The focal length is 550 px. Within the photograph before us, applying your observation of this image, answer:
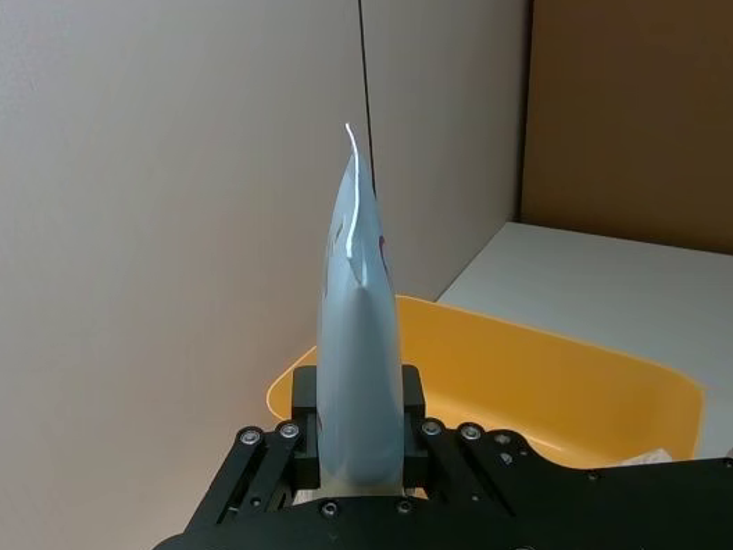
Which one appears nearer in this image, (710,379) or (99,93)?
(99,93)

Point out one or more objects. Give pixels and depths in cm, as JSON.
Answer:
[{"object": "tube", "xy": [356, 349], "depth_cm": 13.1}]

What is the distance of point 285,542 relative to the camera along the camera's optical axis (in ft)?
0.397

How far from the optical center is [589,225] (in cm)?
93.7

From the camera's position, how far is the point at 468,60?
0.700 metres

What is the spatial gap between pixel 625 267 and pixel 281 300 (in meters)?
0.574

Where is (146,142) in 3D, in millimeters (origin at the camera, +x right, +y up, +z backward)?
(-134, 81, -325)

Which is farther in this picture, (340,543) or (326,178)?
(326,178)

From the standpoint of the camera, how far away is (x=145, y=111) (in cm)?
32.0

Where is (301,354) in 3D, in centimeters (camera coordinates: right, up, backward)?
(-6.1, -7.6, -51.5)

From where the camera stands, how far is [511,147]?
35.93 inches

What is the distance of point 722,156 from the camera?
78.9 centimetres

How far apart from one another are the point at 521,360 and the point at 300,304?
212 millimetres

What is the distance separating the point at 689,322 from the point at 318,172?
1.699ft

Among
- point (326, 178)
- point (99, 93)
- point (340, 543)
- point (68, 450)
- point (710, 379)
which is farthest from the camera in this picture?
point (710, 379)

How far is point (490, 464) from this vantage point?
5.79 inches

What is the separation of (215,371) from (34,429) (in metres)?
0.141

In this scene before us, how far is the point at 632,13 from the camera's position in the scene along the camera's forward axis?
0.767 meters
